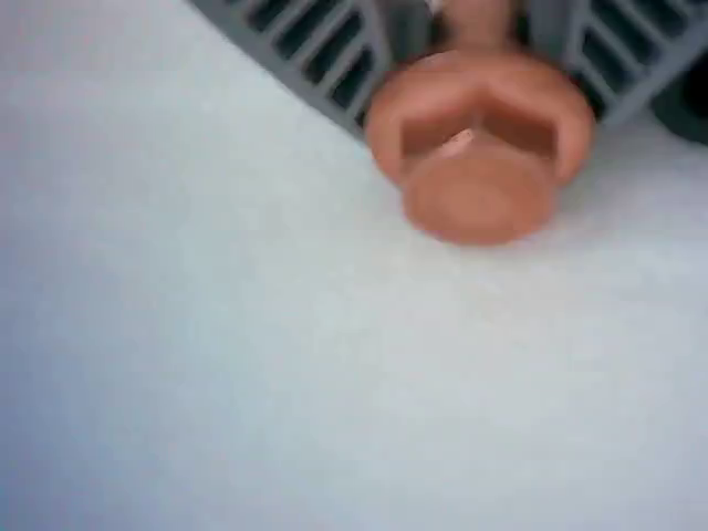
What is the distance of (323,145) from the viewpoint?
11.6cm
